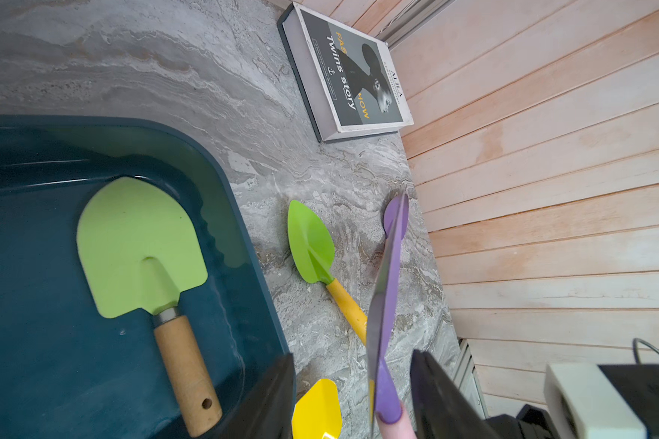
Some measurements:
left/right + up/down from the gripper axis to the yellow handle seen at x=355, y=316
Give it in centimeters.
0.4 cm right, 16.9 cm down
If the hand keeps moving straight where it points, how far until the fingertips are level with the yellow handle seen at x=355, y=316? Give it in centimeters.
18.1 cm
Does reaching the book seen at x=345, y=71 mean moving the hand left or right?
Left
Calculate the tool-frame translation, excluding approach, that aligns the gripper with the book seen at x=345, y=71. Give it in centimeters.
1.1 cm left, 10.4 cm up
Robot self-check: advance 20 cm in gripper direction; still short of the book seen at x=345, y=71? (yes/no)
Yes
